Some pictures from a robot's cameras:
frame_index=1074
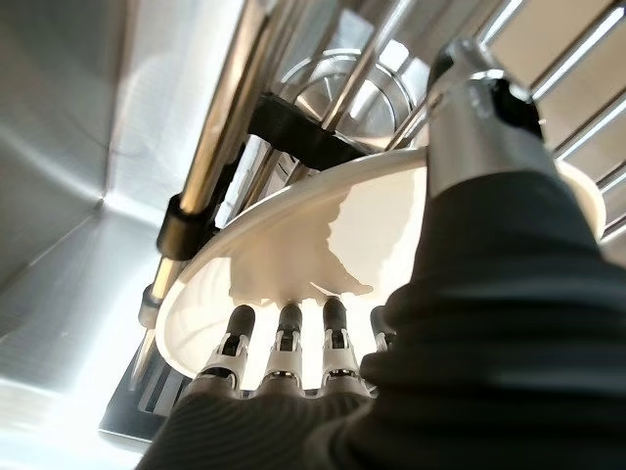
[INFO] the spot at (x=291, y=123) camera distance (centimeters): 13.1
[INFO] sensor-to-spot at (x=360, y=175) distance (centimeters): 7.8
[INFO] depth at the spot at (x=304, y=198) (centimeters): 8.1
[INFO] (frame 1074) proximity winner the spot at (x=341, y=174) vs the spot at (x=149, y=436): spot at (x=341, y=174)
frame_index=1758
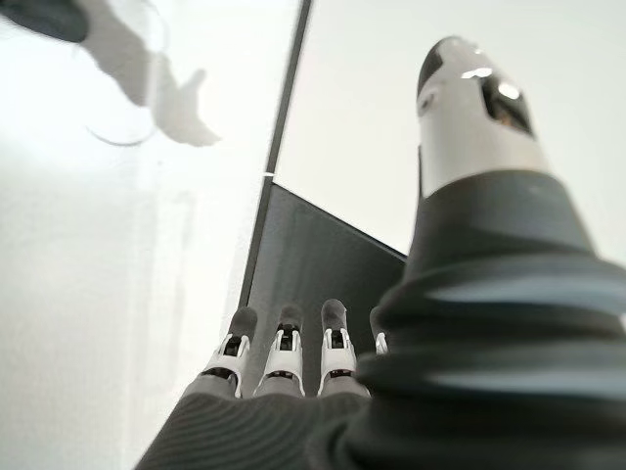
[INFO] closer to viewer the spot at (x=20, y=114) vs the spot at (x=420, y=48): spot at (x=420, y=48)
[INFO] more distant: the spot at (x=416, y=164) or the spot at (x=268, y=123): spot at (x=268, y=123)
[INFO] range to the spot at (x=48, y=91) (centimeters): 43.0
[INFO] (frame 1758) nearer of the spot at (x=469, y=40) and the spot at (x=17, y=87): spot at (x=469, y=40)
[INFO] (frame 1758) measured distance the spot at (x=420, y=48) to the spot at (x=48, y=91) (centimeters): 50.4
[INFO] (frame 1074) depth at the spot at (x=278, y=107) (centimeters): 12.8
